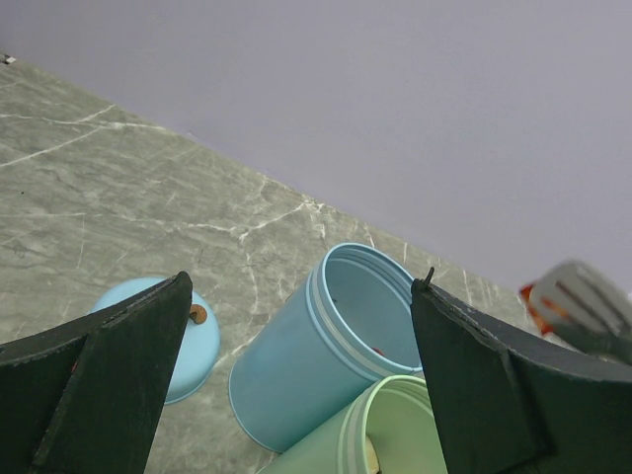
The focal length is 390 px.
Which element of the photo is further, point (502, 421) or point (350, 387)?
point (350, 387)

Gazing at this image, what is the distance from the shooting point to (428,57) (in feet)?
1.640

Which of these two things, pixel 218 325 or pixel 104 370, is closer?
pixel 104 370

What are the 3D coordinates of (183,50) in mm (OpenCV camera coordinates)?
(-166, -238, 484)

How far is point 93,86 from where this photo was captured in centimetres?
50.5

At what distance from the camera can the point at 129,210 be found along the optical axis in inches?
16.11

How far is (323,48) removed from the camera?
1.603ft

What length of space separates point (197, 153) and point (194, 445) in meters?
0.385

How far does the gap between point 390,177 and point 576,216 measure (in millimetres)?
357

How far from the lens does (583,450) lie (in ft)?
0.190

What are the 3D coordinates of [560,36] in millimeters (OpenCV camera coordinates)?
(313, -259, 486)

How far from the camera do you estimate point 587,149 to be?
0.595 m

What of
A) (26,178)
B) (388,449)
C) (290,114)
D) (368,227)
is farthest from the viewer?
(368,227)

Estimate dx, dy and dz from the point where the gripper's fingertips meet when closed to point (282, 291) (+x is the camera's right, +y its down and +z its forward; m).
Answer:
(-0.031, 0.043, 0.302)

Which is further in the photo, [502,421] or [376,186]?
[376,186]

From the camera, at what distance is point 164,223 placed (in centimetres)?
42.3

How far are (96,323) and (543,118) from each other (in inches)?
25.05

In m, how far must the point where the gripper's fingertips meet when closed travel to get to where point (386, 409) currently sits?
0.154

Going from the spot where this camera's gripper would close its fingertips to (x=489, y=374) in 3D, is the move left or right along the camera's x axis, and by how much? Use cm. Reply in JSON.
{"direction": "right", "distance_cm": 4.3}

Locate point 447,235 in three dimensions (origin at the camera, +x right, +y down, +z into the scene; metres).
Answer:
(0.243, -0.007, 0.703)

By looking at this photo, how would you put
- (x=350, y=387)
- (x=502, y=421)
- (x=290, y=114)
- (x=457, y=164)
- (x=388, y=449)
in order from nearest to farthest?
(x=502, y=421) → (x=350, y=387) → (x=388, y=449) → (x=290, y=114) → (x=457, y=164)

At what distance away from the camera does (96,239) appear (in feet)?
1.196

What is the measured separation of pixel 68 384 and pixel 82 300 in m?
0.281

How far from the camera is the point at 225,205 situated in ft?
1.642

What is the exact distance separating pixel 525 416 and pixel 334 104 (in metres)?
0.517

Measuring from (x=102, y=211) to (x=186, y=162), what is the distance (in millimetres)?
154

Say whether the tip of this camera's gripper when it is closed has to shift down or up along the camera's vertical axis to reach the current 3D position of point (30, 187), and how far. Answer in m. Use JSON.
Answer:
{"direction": "up", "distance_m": 0.067}
